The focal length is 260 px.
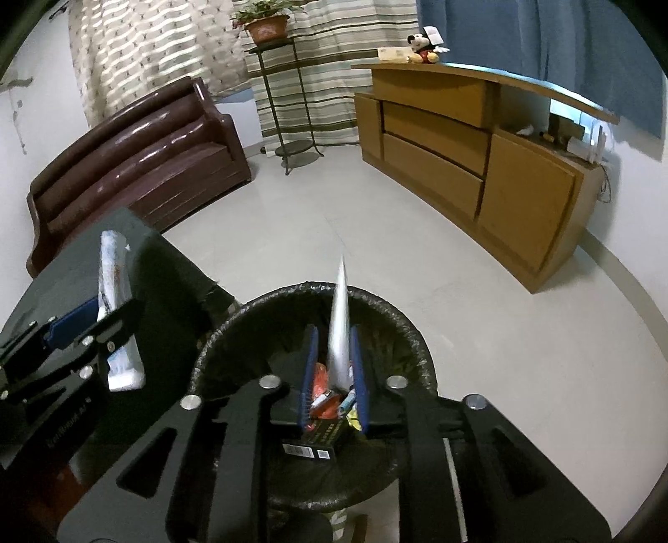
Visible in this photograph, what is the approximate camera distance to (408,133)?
101.0cm

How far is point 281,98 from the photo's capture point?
5.060ft

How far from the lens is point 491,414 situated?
5.3cm

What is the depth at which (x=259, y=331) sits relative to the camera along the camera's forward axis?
0.29 m

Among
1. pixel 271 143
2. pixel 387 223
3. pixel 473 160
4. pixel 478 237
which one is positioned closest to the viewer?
pixel 473 160

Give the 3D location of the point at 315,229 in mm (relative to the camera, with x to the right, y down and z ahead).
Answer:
(-90, -187, 1165)

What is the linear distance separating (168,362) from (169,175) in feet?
5.18

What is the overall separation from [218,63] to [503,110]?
6.666ft

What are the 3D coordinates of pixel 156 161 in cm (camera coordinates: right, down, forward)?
(-132.6, -81.2, 144.3)

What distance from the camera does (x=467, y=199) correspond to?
86.0cm

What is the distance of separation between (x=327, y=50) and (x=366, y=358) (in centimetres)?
193.6

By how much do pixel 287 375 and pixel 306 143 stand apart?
74.05 inches

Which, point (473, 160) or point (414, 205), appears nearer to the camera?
point (473, 160)

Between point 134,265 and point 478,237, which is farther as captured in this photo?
point 478,237

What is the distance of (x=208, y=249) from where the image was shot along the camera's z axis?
1212 millimetres

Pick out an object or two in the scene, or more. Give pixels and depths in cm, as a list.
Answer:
- black box [322,443]: 21.4 cm
- bin [393,330]: 24.5 cm
- thin white sheet [340,330]: 11.5 cm

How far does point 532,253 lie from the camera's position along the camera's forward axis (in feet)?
2.12

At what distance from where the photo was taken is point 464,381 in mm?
591
